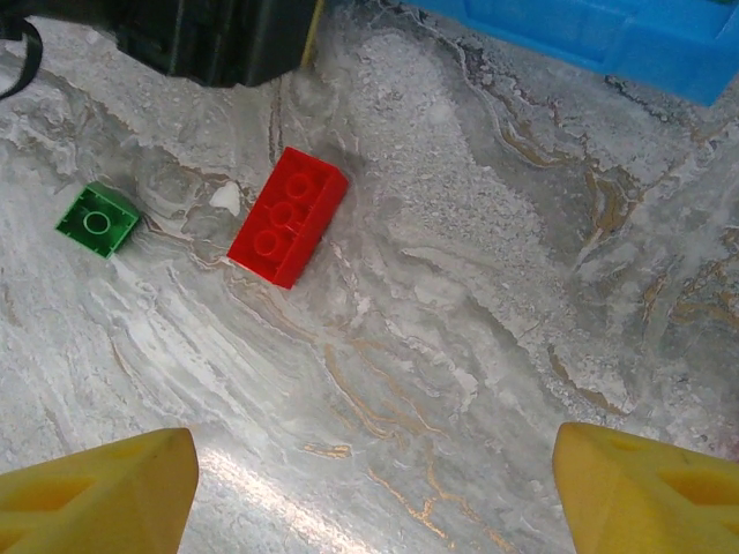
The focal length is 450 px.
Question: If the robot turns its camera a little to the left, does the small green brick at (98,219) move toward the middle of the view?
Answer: yes

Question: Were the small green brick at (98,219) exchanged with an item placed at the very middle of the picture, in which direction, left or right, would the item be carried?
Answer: left

